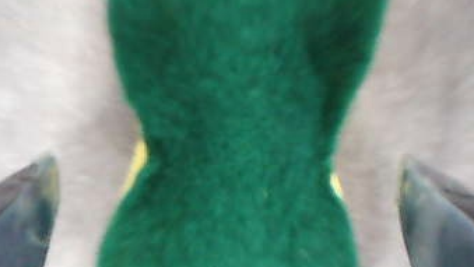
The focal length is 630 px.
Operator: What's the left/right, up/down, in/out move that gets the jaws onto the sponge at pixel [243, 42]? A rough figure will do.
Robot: right 0 cm, up 2 cm and forward 2 cm
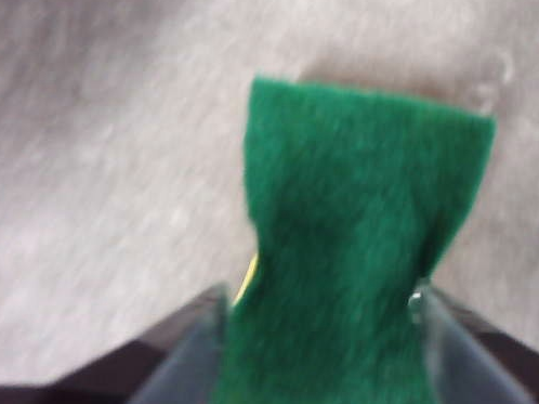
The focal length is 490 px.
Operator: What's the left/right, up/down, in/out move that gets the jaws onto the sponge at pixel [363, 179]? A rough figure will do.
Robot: right 1 cm, up 3 cm and forward 2 cm
